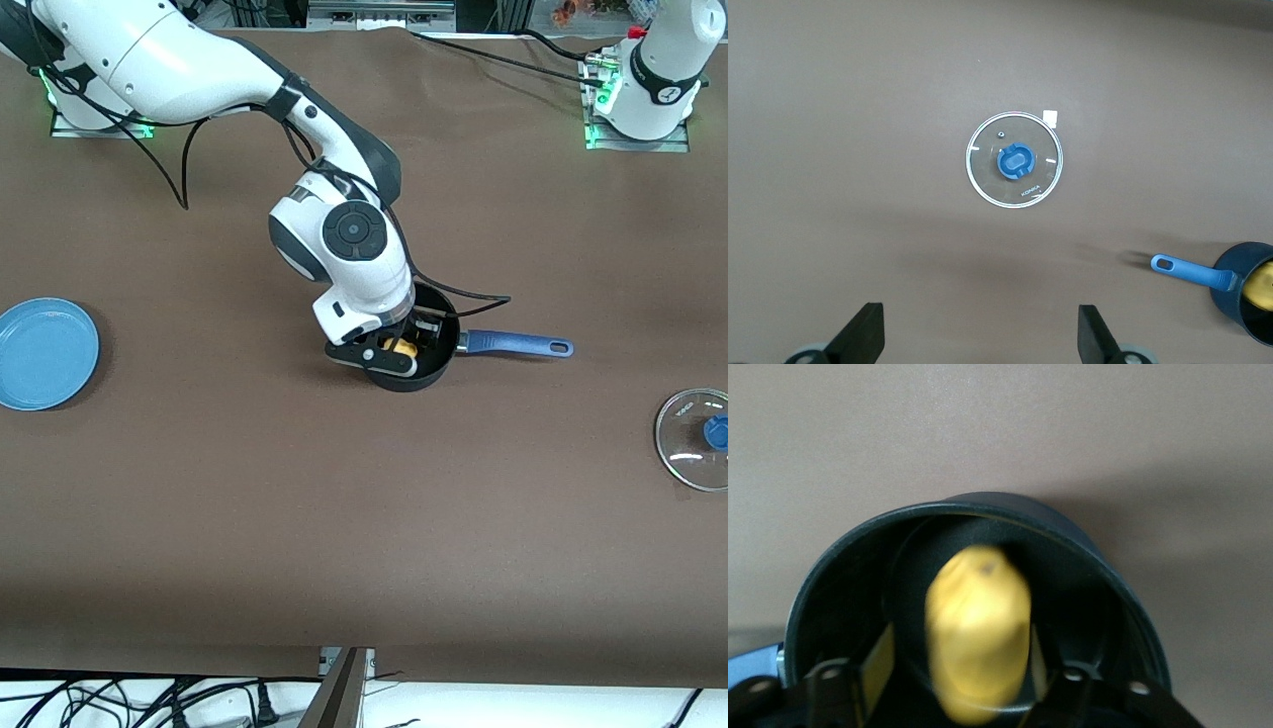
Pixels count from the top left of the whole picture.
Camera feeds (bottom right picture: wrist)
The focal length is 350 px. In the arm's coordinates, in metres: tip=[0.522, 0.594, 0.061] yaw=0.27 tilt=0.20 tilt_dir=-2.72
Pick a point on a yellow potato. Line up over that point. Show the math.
Yellow potato: pixel (977, 641)
Going straight down, the gripper lands at: (964, 640)
Gap right in the image ≈ 0.007 m
Gap up in the image ≈ 0.003 m
Image right, in the arm's axes = (cos(yaw), sin(yaw)) = (cos(0.27), sin(0.27)) = (0.964, 0.267)
Image up, in the arm's axes = (-sin(yaw), cos(yaw)) = (-0.267, 0.964)
Move = gap right × image right + gap up × image up = 0.007 × (0.964, 0.267) + 0.003 × (-0.267, 0.964) = (0.006, 0.005) m
Goal = tip + move = (0.522, 0.594) + (0.006, 0.005) = (0.528, 0.599) m
Distance to move = √(0.006² + 0.005²) = 0.008 m
Lined up before the move (within 0.02 m)? 0.008 < 0.02, so yes
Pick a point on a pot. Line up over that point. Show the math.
Pot: pixel (968, 509)
Going straight down, the gripper lands at: (964, 640)
Gap right in the image ≈ 0.011 m
Gap up in the image ≈ 0.066 m
Image right, in the arm's axes = (cos(yaw), sin(yaw)) = (cos(0.27), sin(0.27)) = (0.964, 0.267)
Image up, in the arm's axes = (-sin(yaw), cos(yaw)) = (-0.267, 0.964)
Move = gap right × image right + gap up × image up = 0.011 × (0.964, 0.267) + 0.066 × (-0.267, 0.964) = (-0.007, 0.067) m
Goal = tip + move = (0.522, 0.594) + (-0.007, 0.067) = (0.515, 0.661) m
Distance to move = √((-0.007)² + 0.067²) = 0.067 m
Lined up before the move (within 0.02 m)? 0.067 ≥ 0.02, so no
